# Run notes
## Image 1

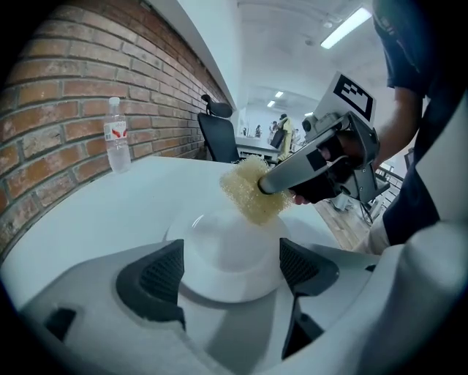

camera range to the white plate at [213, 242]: 12.5 centimetres
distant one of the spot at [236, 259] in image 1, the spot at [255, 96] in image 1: The spot at [255, 96] in image 1
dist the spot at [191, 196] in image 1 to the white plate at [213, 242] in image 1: 11.4 centimetres
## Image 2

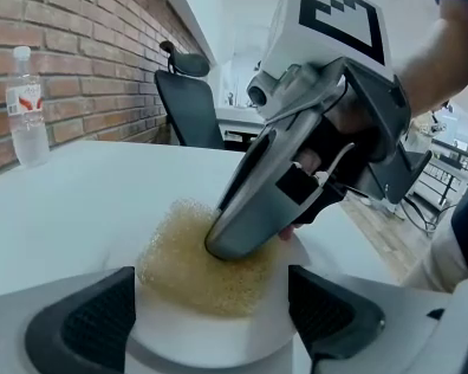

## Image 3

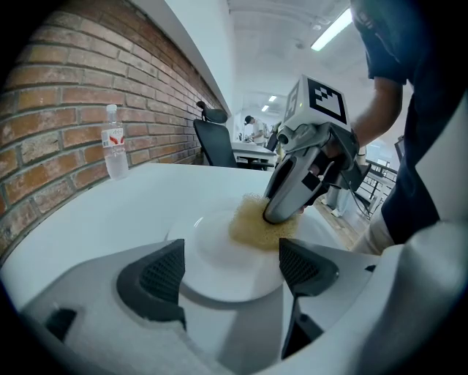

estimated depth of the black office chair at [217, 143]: 85.2 centimetres
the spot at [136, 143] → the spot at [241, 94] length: 306.6 centimetres
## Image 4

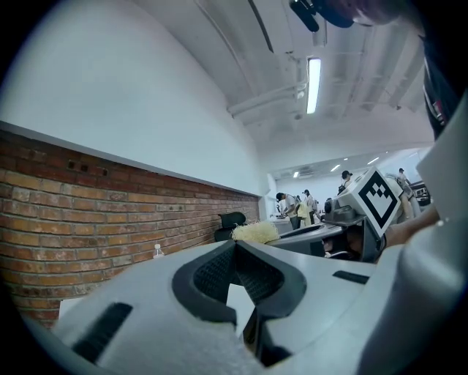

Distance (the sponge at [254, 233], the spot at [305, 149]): 350.8 centimetres
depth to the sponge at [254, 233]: 14.7 centimetres
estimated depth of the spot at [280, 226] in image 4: 228.7 centimetres
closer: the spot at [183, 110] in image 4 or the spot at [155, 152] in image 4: The spot at [155, 152] in image 4
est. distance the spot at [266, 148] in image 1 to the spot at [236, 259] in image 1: 112.6 centimetres
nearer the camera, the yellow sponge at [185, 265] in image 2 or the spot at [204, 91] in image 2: The yellow sponge at [185, 265] in image 2
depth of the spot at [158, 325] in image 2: 8.1 centimetres
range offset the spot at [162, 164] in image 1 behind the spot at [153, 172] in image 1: 7.3 centimetres
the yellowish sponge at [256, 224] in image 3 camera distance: 13.2 centimetres
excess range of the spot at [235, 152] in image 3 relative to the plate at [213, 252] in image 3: 104.2 centimetres
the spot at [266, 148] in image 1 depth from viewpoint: 107.8 centimetres
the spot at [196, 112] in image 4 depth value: 93.7 centimetres
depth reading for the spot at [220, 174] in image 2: 29.4 centimetres
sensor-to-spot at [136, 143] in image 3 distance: 36.4 centimetres
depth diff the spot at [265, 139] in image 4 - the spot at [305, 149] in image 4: 48.6 centimetres
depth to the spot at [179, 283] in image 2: 11.5 centimetres
